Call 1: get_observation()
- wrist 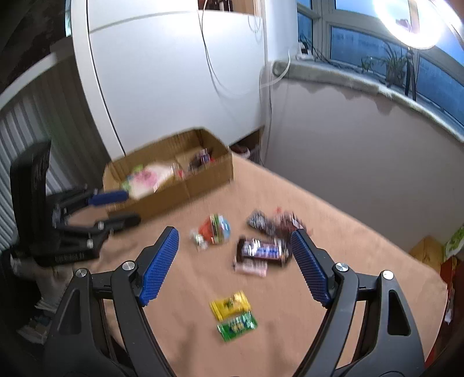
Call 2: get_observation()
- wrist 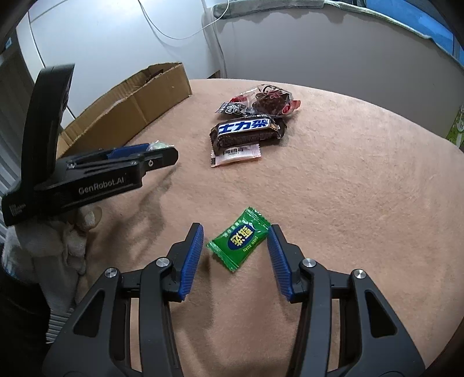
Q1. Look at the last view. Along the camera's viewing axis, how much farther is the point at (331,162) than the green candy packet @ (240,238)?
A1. Roughly 3.2 centimeters.

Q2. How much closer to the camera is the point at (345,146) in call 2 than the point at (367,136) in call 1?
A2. 37.5 centimeters.

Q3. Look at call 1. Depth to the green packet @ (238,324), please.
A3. Roughly 18.5 centimeters.

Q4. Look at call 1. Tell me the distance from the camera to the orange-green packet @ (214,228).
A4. Roughly 28.6 centimeters.

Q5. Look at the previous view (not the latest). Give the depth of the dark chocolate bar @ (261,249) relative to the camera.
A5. Roughly 25.5 centimeters.

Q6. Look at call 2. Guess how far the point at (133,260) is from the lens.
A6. Roughly 13.8 centimeters.

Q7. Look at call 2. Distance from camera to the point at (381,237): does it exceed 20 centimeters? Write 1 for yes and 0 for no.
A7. 0

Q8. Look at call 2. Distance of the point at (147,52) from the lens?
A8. Roughly 41.2 centimeters.

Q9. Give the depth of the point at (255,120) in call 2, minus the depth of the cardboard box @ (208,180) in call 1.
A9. -15.8 centimeters.

